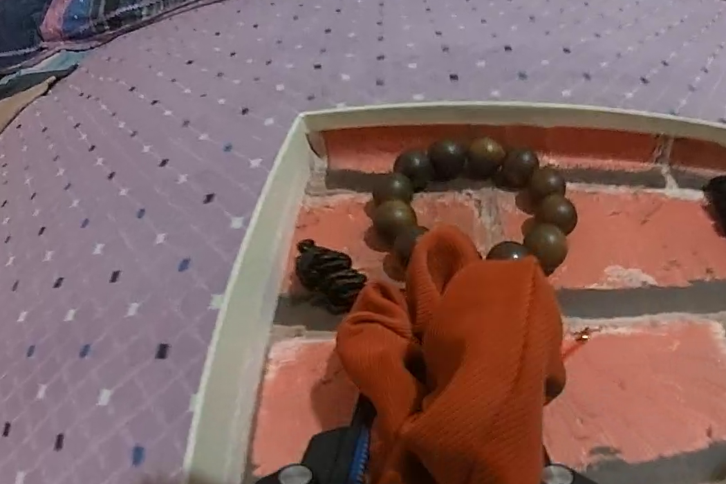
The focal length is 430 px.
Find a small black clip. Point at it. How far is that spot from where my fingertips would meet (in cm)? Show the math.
Where the fingertips would meet: pixel (421, 395), depth: about 13.1 cm
Small black clip: pixel (329, 274), depth: about 16.4 cm
Ahead = object depth - fingertip depth = 16.4 - 13.1 = 3.3 cm
Right of the fingertips: about -3.6 cm
Down from the fingertips: about -3.9 cm
Distance = sqrt(ahead^2 + right^2 + down^2) = sqrt(3.3^2 + (-3.6)^2 + (-3.9)^2) = 6.2 cm
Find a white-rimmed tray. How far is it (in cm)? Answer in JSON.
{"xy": [256, 274], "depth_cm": 16.1}
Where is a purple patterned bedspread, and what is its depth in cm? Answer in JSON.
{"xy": [111, 219], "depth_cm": 22.7}
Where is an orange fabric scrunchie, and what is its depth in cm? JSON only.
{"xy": [464, 371], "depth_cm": 7.2}
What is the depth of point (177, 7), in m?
0.565
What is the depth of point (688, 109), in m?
0.268
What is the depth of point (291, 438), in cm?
14.3
